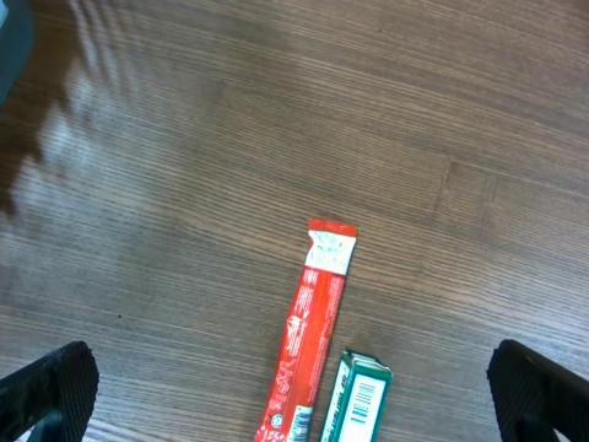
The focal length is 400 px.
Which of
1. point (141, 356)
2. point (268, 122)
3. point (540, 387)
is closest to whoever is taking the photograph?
point (540, 387)

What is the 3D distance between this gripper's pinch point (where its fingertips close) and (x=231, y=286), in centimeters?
16.1

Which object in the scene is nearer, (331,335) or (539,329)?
(331,335)

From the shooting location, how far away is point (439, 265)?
0.888 feet

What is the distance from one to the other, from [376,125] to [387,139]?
0.039 feet

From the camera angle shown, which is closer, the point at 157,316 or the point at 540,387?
the point at 540,387

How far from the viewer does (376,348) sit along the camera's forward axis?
260mm

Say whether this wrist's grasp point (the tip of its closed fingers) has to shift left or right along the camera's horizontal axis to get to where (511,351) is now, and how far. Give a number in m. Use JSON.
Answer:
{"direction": "right", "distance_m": 0.049}

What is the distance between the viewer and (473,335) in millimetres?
269

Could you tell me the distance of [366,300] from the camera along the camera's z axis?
0.859ft

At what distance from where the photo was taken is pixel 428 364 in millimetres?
264

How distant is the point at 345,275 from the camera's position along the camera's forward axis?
0.26m

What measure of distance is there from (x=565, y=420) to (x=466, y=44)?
0.28 meters

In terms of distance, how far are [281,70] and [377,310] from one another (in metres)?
0.17

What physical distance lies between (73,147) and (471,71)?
0.28 m

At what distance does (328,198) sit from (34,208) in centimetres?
18.2

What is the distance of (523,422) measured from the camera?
0.08 metres

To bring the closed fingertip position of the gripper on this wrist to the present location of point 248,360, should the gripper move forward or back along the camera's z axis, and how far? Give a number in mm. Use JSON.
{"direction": "forward", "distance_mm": 154}

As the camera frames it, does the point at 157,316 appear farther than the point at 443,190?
No

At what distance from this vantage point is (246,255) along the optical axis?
0.834ft

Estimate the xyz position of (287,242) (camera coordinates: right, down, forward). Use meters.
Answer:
(-0.004, 0.014, 0.258)

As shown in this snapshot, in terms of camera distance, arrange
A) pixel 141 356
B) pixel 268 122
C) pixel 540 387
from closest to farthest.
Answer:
pixel 540 387
pixel 141 356
pixel 268 122

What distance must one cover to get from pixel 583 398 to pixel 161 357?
22.6cm

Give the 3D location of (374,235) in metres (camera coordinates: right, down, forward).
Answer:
(0.054, 0.009, 0.267)

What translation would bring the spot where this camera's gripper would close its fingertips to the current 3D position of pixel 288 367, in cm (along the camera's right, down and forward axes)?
(-0.3, 5.5, 14.7)

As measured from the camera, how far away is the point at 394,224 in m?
0.27

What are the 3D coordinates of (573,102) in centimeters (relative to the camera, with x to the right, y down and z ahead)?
(20.9, -8.9, 29.6)
